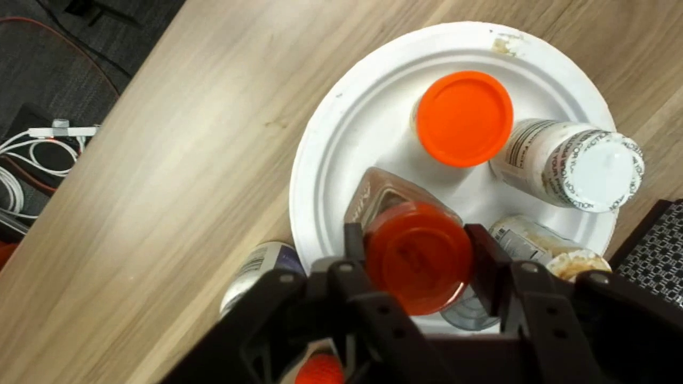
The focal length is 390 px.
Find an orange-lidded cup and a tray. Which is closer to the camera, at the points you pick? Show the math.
Orange-lidded cup: at (464, 118), depth: about 20.7 cm
Tray: at (328, 144), depth: about 24.4 cm
Comparison: 20.7 < 24.4
Answer: orange-lidded cup
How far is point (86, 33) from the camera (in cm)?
123.9
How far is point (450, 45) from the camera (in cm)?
23.2
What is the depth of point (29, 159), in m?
1.31
